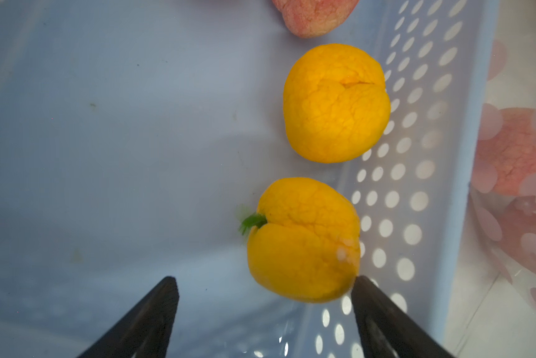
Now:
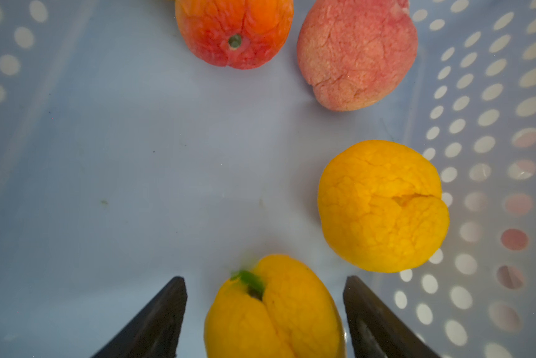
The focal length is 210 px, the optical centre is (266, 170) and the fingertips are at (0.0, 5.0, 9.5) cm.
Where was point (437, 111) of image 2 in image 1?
[396, 39]
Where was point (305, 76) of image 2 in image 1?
[274, 0]
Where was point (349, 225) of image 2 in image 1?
[300, 104]
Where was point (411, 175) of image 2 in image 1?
[355, 64]
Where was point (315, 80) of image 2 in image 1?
[281, 2]
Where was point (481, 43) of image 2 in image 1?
out of view
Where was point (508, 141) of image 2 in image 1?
[441, 39]
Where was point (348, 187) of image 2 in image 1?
[301, 76]
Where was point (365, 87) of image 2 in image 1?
[322, 0]
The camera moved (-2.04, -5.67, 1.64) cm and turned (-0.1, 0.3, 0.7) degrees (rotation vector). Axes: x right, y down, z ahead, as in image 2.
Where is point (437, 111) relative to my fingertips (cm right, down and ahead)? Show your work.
Match in image 1: (396, 39)
Lens distortion: small
With the camera's turn undone = (396, 39) rotated by (0.1, -0.3, -0.7) degrees = (393, 37)
Shift in y = 37 − 111 = -74 px
Pixels from centre = 37 − 170 = -133 px
Depth = (focal length × move down − pixels from centre × move ahead) / shift = (210 × (-5.67) − (-133) × 1.64) / (-74) = (-1190.7 − (-218.12)) / (-74) = -972.58 / (-74) = 13.1 cm
Right of the camera ≈ 10.8 cm
Down from the camera ≈ -3.5 cm
From the fingertips = (right, down, depth) − fingertips = (10.8, -3.5, 13.1) − (0.0, 5.0, 9.5) = (10.8, -8.5, 3.6) cm
Between the fingers? no
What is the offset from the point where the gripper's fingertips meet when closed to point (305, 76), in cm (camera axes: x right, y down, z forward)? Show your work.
Match in image 1: (274, 0)
Lens distortion: small, but non-square pixels can throw off triangulation
Depth by eye ≈ 13.0 cm
Right of the camera ≈ 2.4 cm
Down from the camera ≈ -5.5 cm
From the fingertips = (right, down, depth) − fingertips = (2.4, -5.5, 13.0) − (0.0, 5.0, 9.5) = (2.4, -10.5, 3.5) cm
Between the fingers? no
